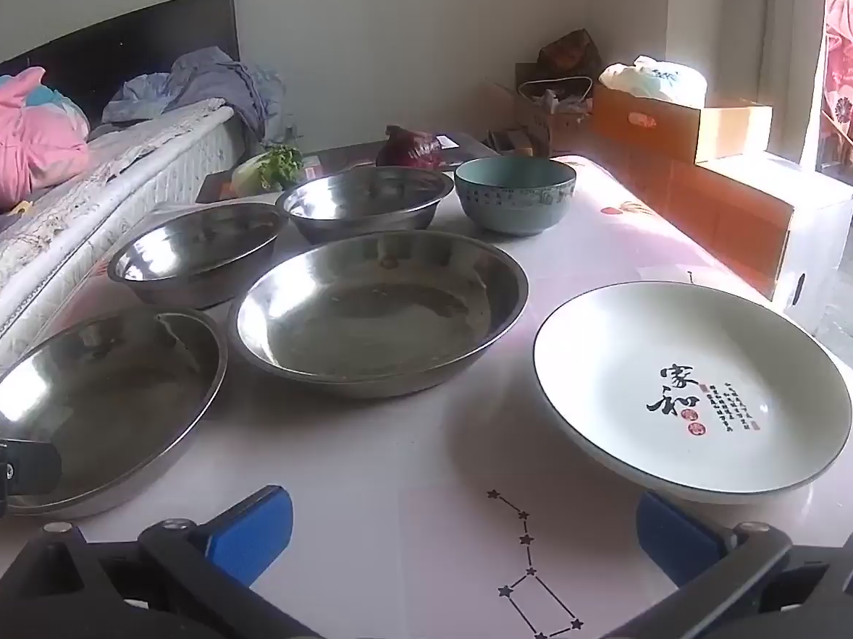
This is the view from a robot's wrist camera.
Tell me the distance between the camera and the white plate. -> 30.1 cm
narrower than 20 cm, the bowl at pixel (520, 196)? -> yep
